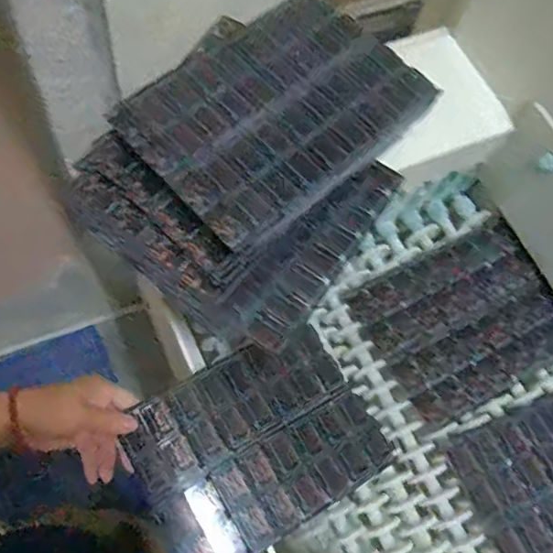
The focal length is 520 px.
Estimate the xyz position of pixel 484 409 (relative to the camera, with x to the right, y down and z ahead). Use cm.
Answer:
(21.7, 14.5, 56.7)

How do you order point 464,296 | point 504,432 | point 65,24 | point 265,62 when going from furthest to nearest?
1. point 65,24
2. point 464,296
3. point 504,432
4. point 265,62

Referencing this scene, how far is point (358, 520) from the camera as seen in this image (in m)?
0.501

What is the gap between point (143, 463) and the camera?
0.463 m

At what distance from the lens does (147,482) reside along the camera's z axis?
458 mm

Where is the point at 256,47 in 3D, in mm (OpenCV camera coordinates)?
(-21, -207, 509)

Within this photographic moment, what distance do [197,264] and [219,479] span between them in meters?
0.203

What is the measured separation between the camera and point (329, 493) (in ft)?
1.612

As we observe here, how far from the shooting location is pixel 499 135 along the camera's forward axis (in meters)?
0.598

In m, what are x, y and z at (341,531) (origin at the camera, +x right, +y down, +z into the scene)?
(0.062, 0.249, 0.493)

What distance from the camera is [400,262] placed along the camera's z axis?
63.1cm

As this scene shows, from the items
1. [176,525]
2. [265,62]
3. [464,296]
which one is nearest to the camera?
[176,525]

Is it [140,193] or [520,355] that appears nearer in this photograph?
[140,193]

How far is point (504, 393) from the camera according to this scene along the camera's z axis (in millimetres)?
580

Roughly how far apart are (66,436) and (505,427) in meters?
0.443

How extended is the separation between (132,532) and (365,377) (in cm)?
28.8

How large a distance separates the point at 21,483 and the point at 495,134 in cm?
57.8

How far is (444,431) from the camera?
551 mm

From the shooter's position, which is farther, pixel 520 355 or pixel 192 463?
pixel 520 355

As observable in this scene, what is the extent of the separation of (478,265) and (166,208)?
1.241ft

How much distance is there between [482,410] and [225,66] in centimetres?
43.0

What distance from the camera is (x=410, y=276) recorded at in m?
0.624
